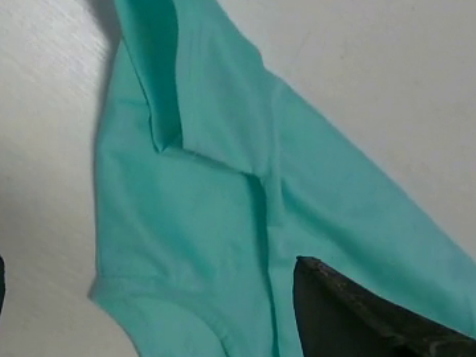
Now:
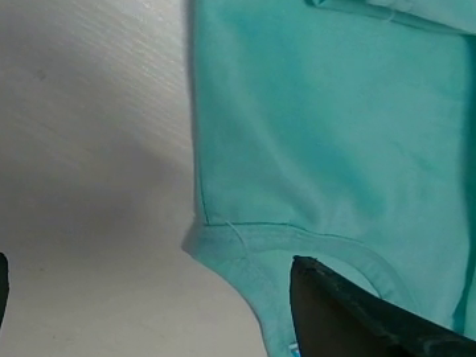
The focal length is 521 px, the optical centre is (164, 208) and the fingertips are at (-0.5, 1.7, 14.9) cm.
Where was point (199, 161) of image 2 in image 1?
[98, 235]
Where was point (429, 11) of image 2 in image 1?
[214, 155]
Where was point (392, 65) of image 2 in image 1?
[207, 187]
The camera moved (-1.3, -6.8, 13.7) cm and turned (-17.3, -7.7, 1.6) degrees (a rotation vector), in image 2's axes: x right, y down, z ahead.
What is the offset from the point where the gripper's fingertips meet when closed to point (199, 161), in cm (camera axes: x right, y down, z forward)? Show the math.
Same point in image 1: (98, 235)
Lens distortion: small
Corrected for the turn = (98, 235) rotated by (17.3, 7.7, -1.6) degrees = (167, 76)
Shift in y = 76 - 161 = -85 px
Pixels from centre = 76 - 208 = -132 px
Depth = (focal length * move down - pixels from centre * move ahead) / shift = (521 * (-6.8) - (-132) * 13.7) / (-85) = (-3542.8 - (-1808.4)) / (-85) = -1734.4 / (-85) = 20.4 cm
Right of the camera = (x - centre x) * depth / focal length = (199 - 164) * 20.4 / 521 = 1.4 cm
Down from the camera = (y - centre y) * depth / focal length = (161 - 208) * 20.4 / 521 = -1.8 cm
Offset = (right, down, depth) - fingertips = (1.4, -1.8, 20.4) - (-0.5, 1.7, 14.9) = (1.9, -3.5, 5.5) cm
Would closing now pinch that exact spot? no
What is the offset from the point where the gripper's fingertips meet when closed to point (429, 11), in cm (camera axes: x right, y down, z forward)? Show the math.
Same point in image 1: (214, 155)
Lens distortion: small
Corrected for the turn = (214, 155) rotated by (17.3, 7.7, -1.6) degrees = (290, -21)
Shift in x = 290 - 429 = -139 px
Pixels from centre = 290 - 164 = 126 px
Depth = (focal length * move right - pixels from centre * move ahead) / shift = (521 * (-1.3) - 126 * 13.7) / (-139) = (-677.3 - 1726.2) / (-139) = -2403.5 / (-139) = 17.3 cm
Right of the camera = (x - centre x) * depth / focal length = (429 - 164) * 17.3 / 521 = 8.8 cm
Down from the camera = (y - centre y) * depth / focal length = (11 - 208) * 17.3 / 521 = -6.5 cm
Offset = (right, down, depth) - fingertips = (8.8, -6.5, 17.3) - (-0.5, 1.7, 14.9) = (9.3, -8.2, 2.4) cm
Would closing now pinch that exact spot? no
